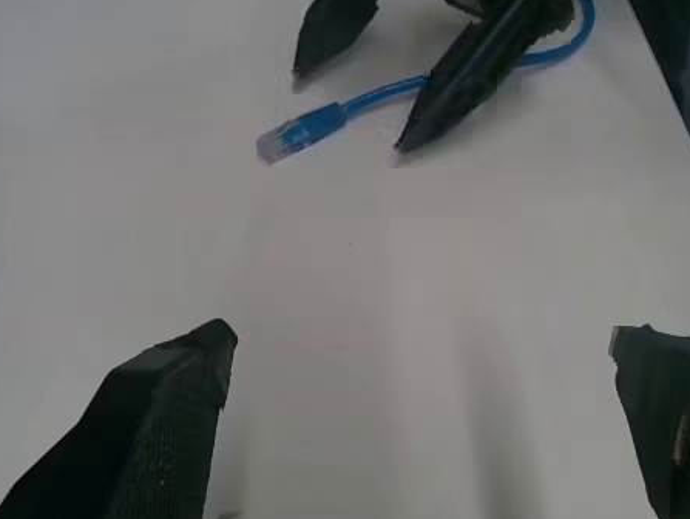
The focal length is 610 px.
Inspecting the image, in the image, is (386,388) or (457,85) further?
(457,85)

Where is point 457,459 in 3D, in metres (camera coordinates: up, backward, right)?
(-0.057, -0.169, 0.032)

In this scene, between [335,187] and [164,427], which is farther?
[335,187]

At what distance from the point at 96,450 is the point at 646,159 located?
0.24 m

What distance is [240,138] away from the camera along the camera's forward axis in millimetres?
270

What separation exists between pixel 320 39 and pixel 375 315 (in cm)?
14.0

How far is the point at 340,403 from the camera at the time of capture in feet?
0.60

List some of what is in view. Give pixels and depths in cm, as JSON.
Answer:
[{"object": "plug", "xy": [295, 136], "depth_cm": 26.1}]

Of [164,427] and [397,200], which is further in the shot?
[397,200]

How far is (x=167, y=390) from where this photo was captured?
0.07 m

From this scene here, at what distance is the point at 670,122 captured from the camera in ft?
0.84

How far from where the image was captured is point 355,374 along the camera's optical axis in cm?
19.1

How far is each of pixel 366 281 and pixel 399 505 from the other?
0.261ft

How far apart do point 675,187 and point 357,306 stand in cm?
13.5

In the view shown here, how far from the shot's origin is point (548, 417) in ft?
0.57

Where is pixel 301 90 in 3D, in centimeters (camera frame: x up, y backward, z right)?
(7.8, -28.8, -2.0)

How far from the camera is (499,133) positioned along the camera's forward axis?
0.844 ft

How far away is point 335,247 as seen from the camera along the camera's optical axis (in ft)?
0.74
